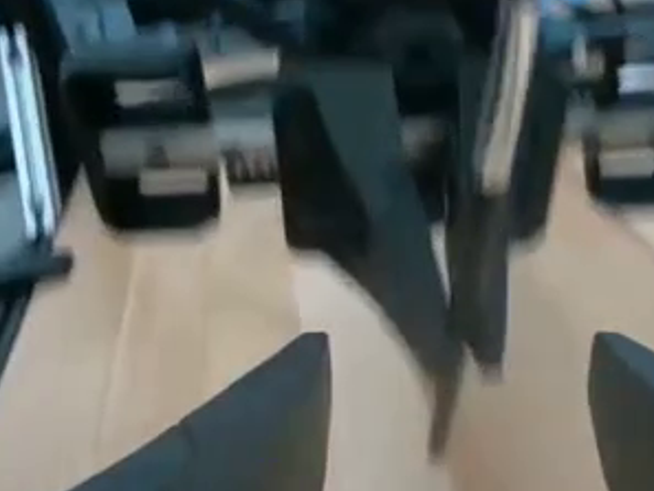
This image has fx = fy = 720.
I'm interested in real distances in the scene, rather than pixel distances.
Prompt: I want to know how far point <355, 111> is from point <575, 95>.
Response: ~72 millimetres

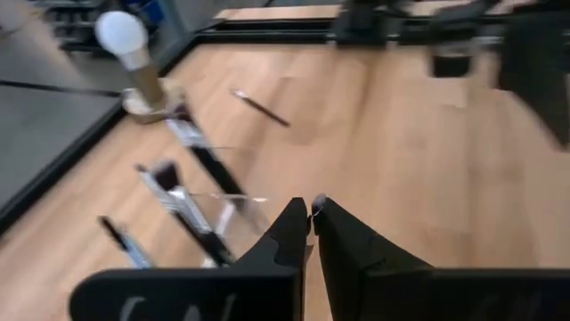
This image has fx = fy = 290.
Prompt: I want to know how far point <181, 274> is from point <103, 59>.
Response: ~3676 millimetres

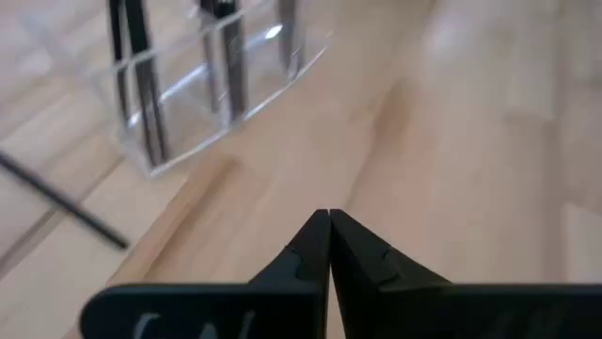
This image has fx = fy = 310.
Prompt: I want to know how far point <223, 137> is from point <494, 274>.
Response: ~188 millimetres

